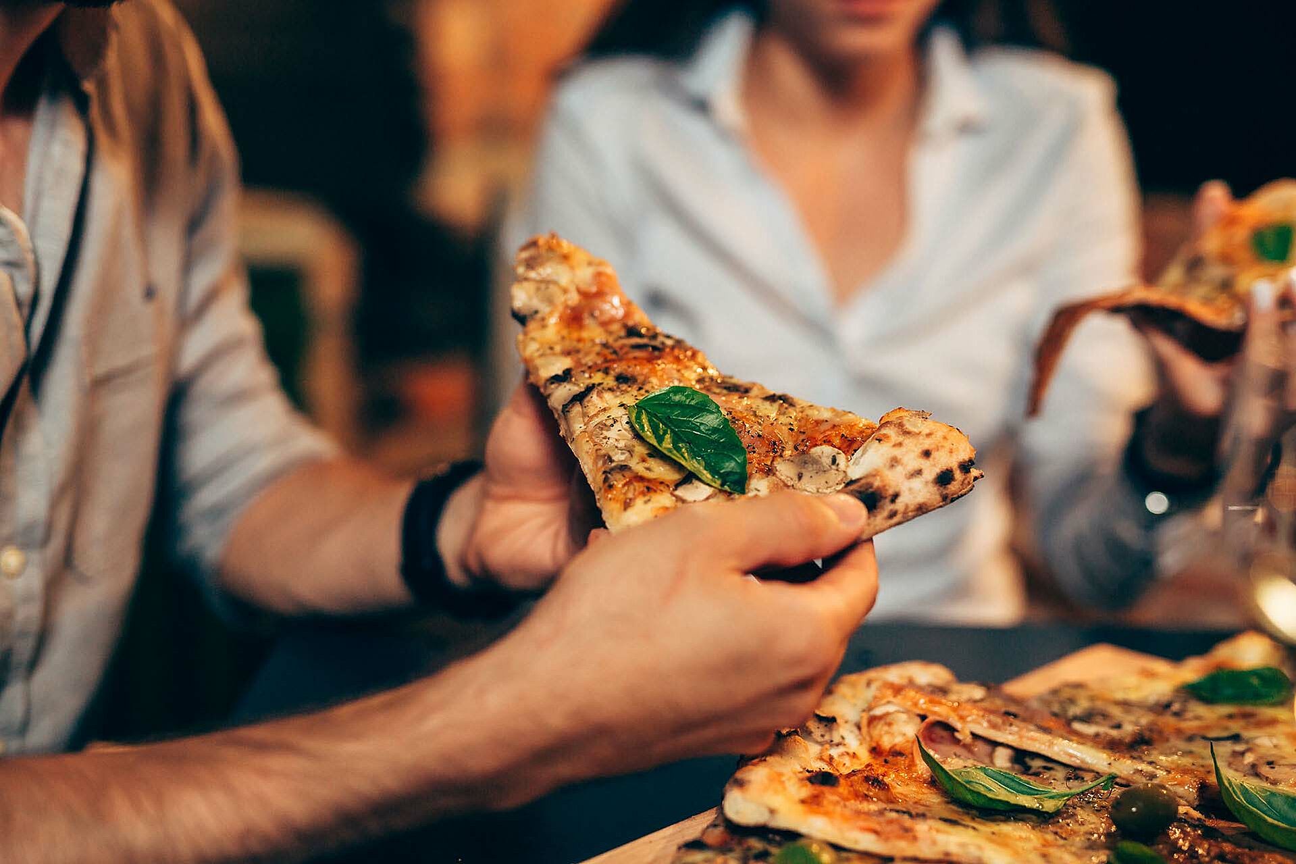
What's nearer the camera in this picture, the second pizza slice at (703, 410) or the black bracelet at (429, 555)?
The second pizza slice.
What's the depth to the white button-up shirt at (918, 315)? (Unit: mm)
About 899 mm.
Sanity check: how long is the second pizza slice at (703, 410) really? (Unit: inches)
About 6.6 in.
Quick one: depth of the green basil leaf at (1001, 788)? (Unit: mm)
About 481 mm.
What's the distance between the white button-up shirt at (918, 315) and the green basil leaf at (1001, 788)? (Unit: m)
About 0.467 m.
